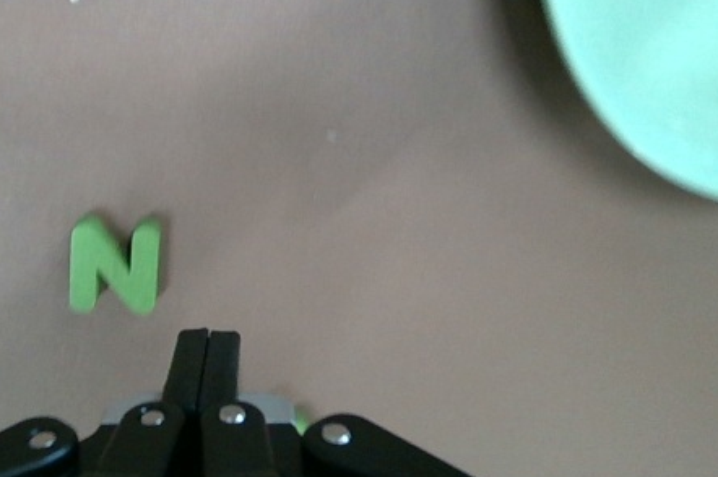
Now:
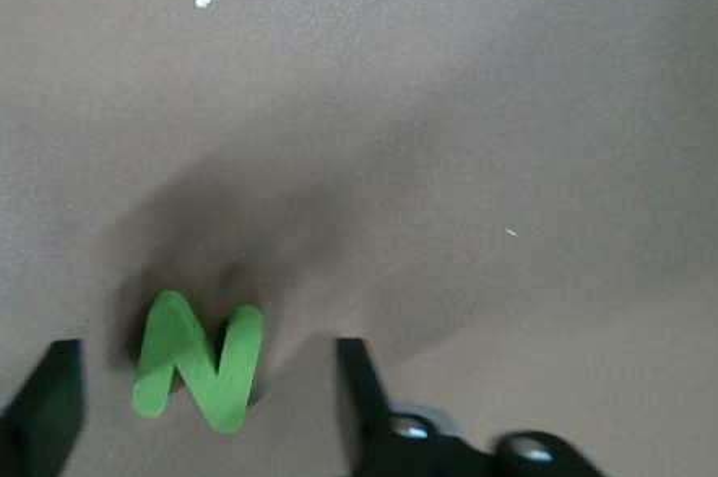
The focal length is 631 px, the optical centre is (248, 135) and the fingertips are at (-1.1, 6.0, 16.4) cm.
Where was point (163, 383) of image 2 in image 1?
[91, 286]
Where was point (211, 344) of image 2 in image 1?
[122, 252]
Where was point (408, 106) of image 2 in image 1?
[243, 57]
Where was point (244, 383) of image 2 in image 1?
[151, 277]
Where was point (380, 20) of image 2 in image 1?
out of view
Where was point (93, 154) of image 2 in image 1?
[10, 122]
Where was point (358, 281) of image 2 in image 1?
[225, 189]
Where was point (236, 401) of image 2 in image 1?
[147, 290]
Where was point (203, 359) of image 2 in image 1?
[118, 263]
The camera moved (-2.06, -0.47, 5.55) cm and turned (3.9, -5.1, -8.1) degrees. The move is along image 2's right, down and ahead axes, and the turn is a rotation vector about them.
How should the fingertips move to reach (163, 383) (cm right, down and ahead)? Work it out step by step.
Same point in image 1: (91, 286)
Lens distortion: small
With the camera's turn undone = (91, 286) rotated by (-3.9, 5.1, 8.1) degrees = (125, 309)
Disparity in y = 309 − 383 = -74 px
Pixels from centre = 309 − 135 = 174 px
Depth = (focal length × move down − pixels from centre × move ahead) / disparity = (631 × (-0.47) − 174 × 5.55) / (-74) = (-296.57 − 965.7) / (-74) = -1262.27 / (-74) = 17.1 cm
Right of the camera = (x − centre x) × depth / focal length = (163 − 248) × 17.1 / 631 = -2.3 cm
Down from the camera = (y − centre y) × depth / focal length = (383 − 135) × 17.1 / 631 = 6.7 cm
From the fingertips = (right, down, depth) − fingertips = (-2.3, 6.7, 17.1) − (-1.1, 6.0, 16.4) = (-1.2, 0.7, 0.7) cm
Between the fingers? maybe
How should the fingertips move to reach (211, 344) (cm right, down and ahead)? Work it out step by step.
Same point in image 1: (122, 252)
Lens distortion: small
With the camera's turn undone = (122, 252) rotated by (-3.9, 5.1, 8.1) degrees = (160, 280)
Disparity in y = 280 − 344 = -64 px
Pixels from centre = 280 − 135 = 145 px
Depth = (focal length × move down − pixels from centre × move ahead) / disparity = (631 × (-0.47) − 145 × 5.55) / (-64) = (-296.57 − 804.75) / (-64) = -1101.32 / (-64) = 17.2 cm
Right of the camera = (x − centre x) × depth / focal length = (211 − 248) × 17.2 / 631 = -1.0 cm
Down from the camera = (y − centre y) × depth / focal length = (344 − 135) × 17.2 / 631 = 5.7 cm
From the fingertips = (right, down, depth) − fingertips = (-1.0, 5.7, 17.2) − (-1.1, 6.0, 16.4) = (0.1, -0.3, 0.8) cm
Between the fingers? maybe
